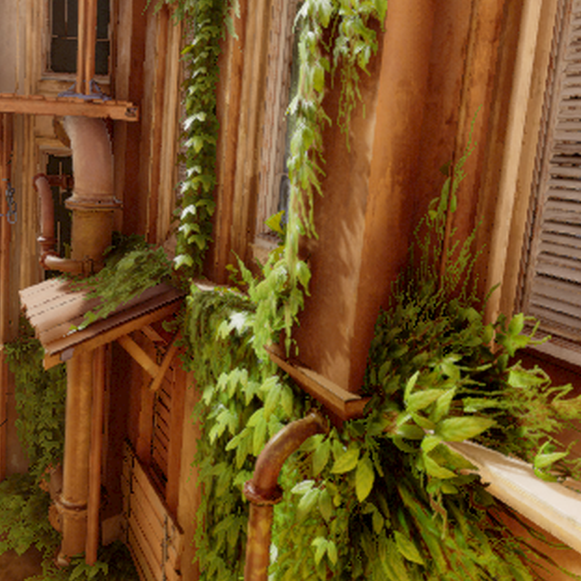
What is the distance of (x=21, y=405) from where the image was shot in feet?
32.0

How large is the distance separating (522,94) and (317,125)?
3.72 ft

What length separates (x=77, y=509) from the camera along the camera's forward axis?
8.19 metres

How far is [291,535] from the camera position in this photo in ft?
13.8

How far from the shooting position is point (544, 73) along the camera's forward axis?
3.15 m

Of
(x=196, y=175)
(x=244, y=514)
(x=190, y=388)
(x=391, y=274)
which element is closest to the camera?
(x=391, y=274)

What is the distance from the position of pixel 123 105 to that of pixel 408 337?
18.1 feet

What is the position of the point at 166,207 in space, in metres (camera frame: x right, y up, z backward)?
(-1.66, 1.12, -7.67)

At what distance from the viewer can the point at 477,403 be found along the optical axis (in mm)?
3159

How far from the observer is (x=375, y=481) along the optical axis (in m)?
3.85

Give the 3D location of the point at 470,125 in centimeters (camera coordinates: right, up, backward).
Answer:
(96, 91, -326)

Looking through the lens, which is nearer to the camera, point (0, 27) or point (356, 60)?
point (356, 60)

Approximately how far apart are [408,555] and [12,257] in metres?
8.10

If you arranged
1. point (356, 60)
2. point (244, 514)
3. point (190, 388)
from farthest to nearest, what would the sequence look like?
point (190, 388) → point (244, 514) → point (356, 60)

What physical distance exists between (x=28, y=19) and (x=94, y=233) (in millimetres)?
4075

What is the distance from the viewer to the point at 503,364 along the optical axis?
10.5 ft

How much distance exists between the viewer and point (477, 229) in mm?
3392

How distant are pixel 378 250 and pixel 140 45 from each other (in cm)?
569

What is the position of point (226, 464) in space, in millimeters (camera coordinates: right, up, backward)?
(-567, -1435, -5164)

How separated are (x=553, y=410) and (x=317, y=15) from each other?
2673mm

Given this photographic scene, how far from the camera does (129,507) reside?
28.1 feet

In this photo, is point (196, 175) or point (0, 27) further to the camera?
point (0, 27)
